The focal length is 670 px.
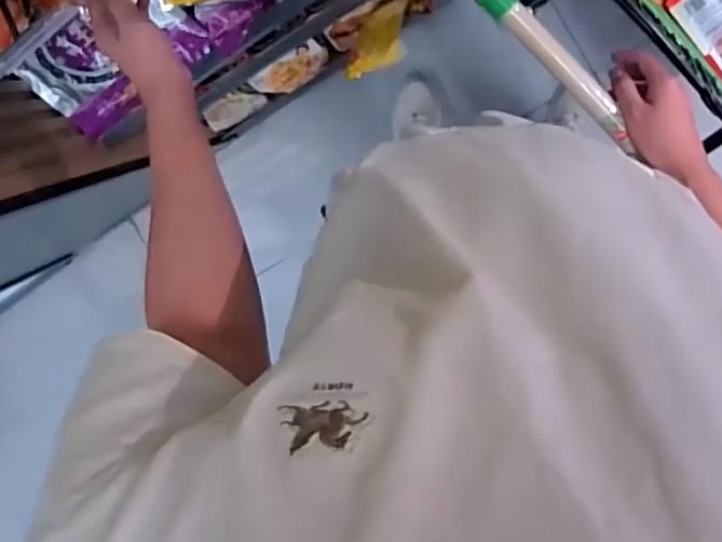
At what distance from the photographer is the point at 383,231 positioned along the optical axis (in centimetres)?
39.7

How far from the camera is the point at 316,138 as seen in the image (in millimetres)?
1771

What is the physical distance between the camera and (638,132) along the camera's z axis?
555 mm

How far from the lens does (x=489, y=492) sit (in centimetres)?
20.9

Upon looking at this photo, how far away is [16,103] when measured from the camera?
35.93 inches

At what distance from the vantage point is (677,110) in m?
0.55

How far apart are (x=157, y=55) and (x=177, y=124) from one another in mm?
67

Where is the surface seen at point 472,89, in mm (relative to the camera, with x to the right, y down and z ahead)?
(282, -451, 1607)

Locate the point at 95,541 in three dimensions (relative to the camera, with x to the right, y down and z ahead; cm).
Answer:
(-9.7, 10.3, 21.8)

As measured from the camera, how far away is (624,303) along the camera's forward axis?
28.9 centimetres

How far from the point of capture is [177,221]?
531 mm

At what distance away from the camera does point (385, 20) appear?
51.11 inches

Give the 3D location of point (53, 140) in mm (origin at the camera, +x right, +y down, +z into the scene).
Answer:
(-485, -193, 951)

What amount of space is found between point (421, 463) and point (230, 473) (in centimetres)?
6.9

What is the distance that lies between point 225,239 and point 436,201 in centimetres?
22.0
